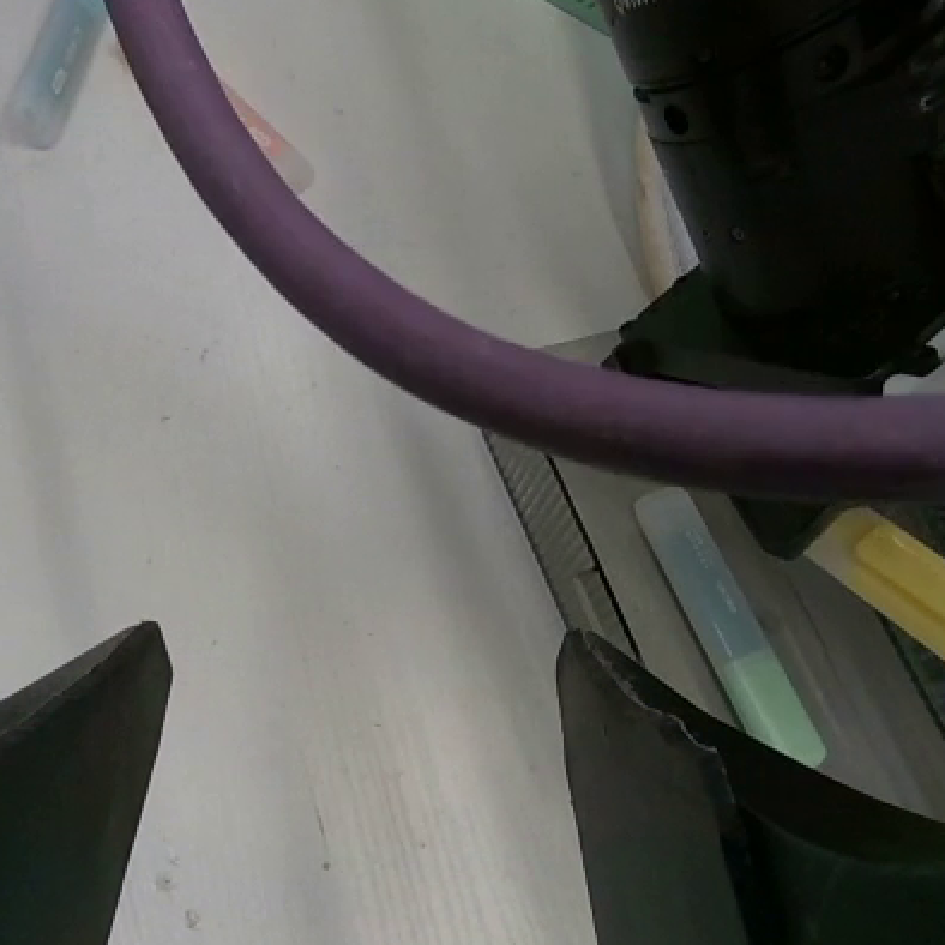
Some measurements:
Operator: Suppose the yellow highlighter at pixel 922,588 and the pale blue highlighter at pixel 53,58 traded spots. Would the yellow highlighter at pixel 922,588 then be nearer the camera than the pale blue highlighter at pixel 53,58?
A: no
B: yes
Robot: A
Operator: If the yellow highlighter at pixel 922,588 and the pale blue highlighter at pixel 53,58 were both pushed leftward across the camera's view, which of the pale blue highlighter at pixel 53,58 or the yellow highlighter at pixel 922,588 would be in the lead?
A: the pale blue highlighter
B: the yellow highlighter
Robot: A
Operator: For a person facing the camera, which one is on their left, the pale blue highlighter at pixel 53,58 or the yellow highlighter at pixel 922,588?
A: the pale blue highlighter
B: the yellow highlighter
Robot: B
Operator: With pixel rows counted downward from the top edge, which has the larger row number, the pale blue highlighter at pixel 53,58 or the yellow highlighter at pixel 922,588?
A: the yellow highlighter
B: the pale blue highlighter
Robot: A
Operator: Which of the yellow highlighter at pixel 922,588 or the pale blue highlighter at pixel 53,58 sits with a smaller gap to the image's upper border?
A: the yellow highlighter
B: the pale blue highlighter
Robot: B
